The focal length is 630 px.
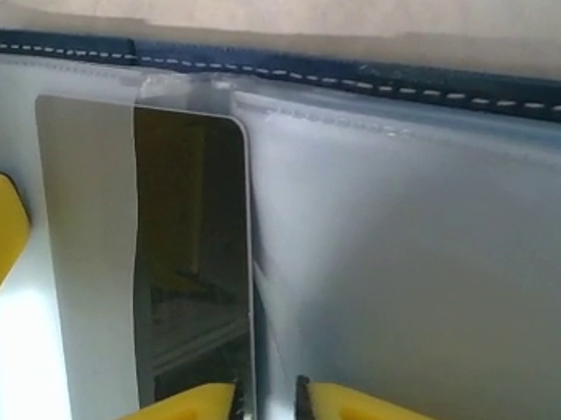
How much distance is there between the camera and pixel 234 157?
97 millimetres

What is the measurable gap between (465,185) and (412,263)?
0.044 feet

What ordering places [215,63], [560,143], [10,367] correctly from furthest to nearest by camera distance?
1. [10,367]
2. [215,63]
3. [560,143]

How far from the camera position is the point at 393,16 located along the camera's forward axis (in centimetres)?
8.4

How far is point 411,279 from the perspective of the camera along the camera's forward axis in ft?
0.287

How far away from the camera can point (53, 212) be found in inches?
4.89

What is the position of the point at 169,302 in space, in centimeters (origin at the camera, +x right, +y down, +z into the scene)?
(-2.0, 1.6, 11.3)

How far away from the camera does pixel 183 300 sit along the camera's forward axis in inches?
4.38

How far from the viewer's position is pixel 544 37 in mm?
75

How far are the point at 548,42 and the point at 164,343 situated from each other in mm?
81

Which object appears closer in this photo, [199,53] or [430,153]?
[430,153]

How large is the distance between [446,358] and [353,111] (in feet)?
0.119

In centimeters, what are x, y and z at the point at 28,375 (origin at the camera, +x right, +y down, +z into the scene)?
(-5.7, 3.7, 14.1)

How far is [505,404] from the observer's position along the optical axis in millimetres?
86

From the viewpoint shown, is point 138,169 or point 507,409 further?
point 138,169

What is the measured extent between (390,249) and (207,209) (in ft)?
0.104

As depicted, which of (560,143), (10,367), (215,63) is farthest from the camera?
(10,367)

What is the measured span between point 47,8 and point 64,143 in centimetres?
2.8

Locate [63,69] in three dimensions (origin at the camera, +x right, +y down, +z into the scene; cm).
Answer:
(-4.0, -2.6, 11.2)

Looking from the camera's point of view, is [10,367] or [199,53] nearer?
[199,53]

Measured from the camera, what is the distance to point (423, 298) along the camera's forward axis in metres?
0.087

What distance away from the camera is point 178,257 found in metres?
0.109

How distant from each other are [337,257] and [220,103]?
1.16 inches
